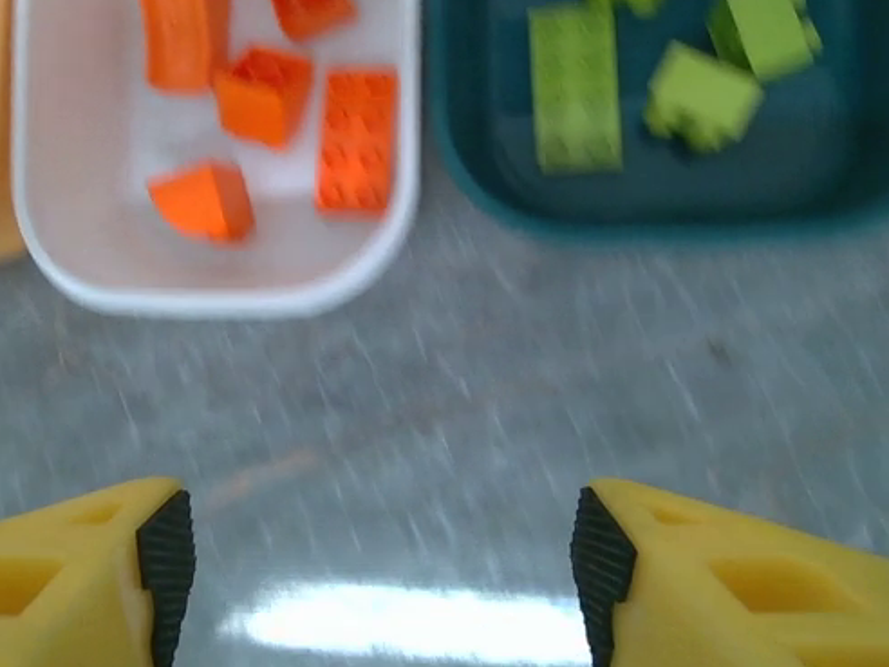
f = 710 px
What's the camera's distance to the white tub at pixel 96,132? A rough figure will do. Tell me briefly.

The white tub at pixel 96,132 has a depth from the camera of 13 inches.

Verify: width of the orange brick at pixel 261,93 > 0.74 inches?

Yes.

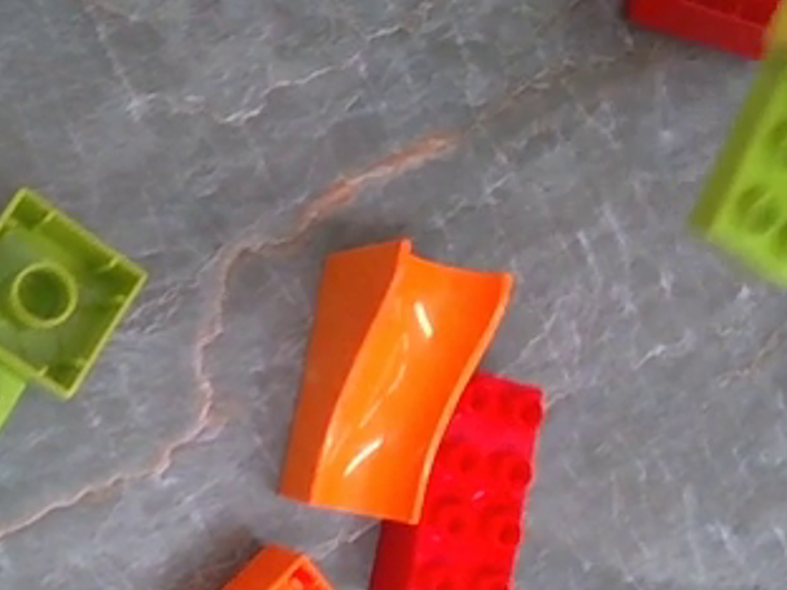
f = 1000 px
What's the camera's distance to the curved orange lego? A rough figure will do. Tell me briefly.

The curved orange lego has a depth from the camera of 9 inches.

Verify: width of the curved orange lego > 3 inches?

No.

